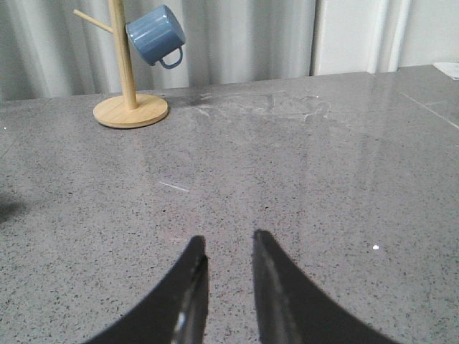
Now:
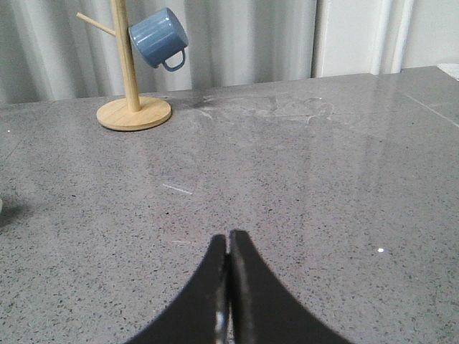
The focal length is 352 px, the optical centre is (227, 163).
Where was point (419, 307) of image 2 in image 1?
[413, 303]
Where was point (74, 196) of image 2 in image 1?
[71, 194]
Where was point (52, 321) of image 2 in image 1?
[49, 318]
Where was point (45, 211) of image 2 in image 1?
[42, 208]
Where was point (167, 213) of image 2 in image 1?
[164, 210]
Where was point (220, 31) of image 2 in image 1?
[217, 28]
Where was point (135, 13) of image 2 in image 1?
[132, 10]
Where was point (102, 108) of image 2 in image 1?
[99, 105]
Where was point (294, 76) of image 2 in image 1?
[292, 74]
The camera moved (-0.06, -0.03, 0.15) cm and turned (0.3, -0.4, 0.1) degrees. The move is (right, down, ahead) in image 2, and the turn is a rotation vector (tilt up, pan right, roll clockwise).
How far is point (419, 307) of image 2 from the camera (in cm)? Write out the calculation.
In image 1: (413, 303)
Lens distortion: small
Without the rotation = (413, 303) rotated by (-0.3, 0.4, -0.1) degrees = (417, 305)
Disparity in x = 417 − 419 = -2 px, too small to triangulate
Depth ≈ 28.0 cm
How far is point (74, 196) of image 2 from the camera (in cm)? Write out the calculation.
In image 1: (71, 194)
Lens distortion: small
Without the rotation = (71, 194) rotated by (-0.3, 0.4, -0.1) degrees = (74, 196)
Disparity in x = 74 − 74 = 0 px, too small to triangulate
Depth ≈ 43.0 cm
